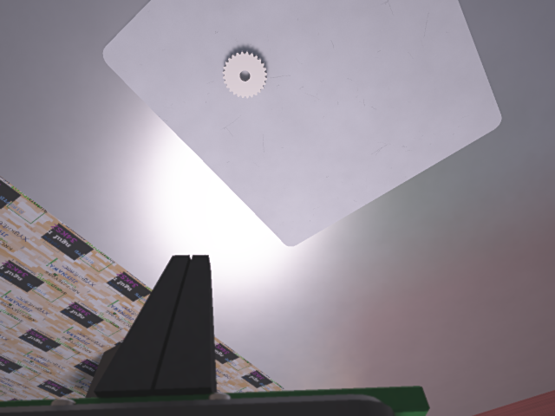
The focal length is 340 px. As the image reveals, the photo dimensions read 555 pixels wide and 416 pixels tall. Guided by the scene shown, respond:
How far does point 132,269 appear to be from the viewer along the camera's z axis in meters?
0.488

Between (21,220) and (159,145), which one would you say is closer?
(159,145)

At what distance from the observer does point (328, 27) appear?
1.059 ft

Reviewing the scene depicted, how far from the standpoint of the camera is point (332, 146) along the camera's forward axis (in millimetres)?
392

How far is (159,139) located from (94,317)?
162.2cm

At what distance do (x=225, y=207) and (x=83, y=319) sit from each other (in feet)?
5.312

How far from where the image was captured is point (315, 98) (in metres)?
0.360

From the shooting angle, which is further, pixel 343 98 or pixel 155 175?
pixel 155 175

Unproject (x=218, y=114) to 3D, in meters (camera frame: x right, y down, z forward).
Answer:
(-0.062, -0.099, 0.366)

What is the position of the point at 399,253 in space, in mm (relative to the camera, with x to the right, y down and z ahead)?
(174, 65, 490)

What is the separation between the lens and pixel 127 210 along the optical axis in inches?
16.94

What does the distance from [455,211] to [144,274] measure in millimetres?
438

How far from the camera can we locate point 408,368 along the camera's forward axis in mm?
661

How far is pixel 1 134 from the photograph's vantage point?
37.0 cm

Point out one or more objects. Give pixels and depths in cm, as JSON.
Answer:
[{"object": "gear", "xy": [249, 66], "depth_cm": 33.3}]

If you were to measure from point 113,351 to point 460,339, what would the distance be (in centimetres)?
172.9

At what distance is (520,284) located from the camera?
1.765 ft

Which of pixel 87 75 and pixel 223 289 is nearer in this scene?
pixel 87 75
